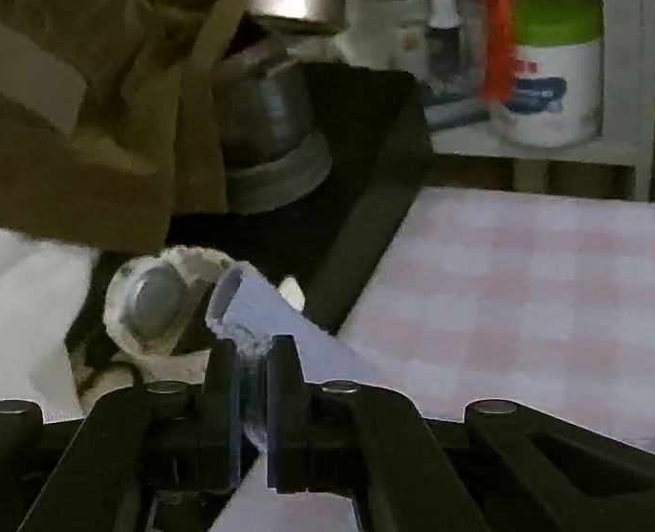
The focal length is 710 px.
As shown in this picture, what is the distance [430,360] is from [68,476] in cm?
29.3

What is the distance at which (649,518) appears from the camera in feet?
0.226

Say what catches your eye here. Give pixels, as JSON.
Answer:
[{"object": "sweater", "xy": [256, 317]}]

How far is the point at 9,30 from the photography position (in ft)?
0.975

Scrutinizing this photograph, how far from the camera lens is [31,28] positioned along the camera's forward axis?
1.013ft

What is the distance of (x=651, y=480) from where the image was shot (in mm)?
76

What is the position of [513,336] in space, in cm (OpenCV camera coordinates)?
(9.7, 3.8, 36.5)

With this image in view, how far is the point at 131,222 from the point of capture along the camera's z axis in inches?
13.83

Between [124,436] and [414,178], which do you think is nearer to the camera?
[124,436]

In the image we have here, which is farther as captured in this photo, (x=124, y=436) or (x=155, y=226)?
(x=155, y=226)

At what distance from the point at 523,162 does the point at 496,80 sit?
90 mm

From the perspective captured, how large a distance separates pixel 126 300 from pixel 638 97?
38.4cm

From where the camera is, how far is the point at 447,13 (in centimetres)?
58.8

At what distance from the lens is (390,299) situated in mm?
403

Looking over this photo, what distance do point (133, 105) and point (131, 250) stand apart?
0.253 ft

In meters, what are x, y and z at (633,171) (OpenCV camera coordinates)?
(0.234, -0.066, 0.506)

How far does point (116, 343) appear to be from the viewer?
333 millimetres

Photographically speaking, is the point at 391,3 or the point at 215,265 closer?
the point at 215,265
